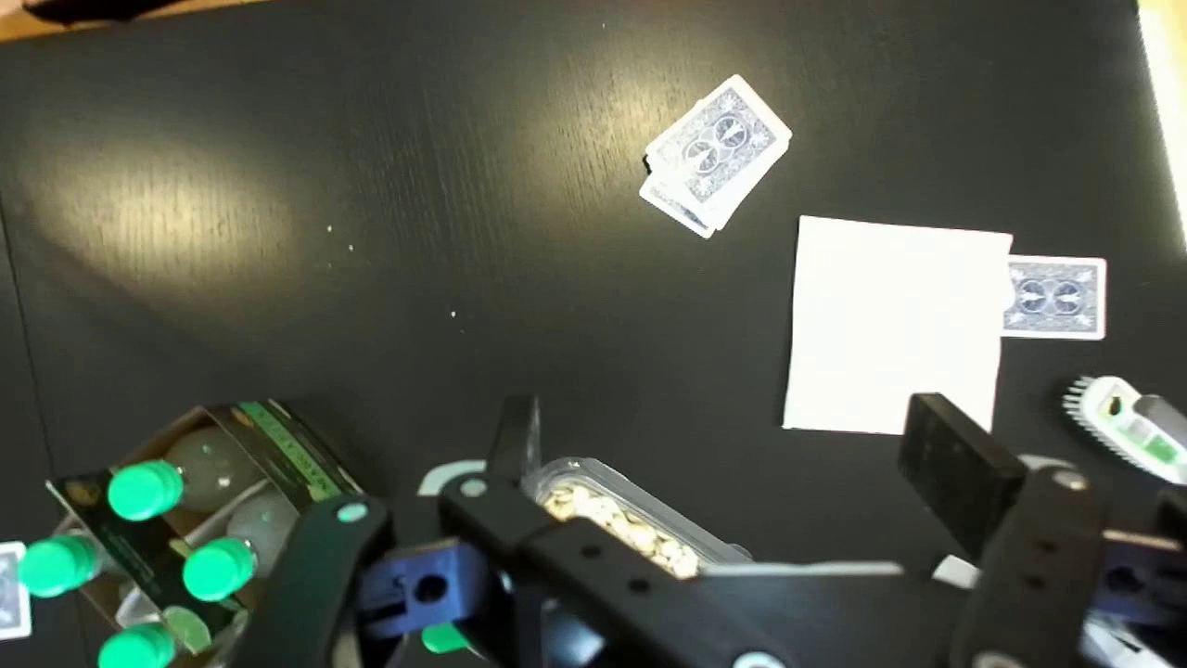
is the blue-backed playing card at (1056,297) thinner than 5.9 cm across nope
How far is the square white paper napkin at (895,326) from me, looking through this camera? 51.7 cm
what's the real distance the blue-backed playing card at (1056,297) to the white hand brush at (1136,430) 11.0 cm
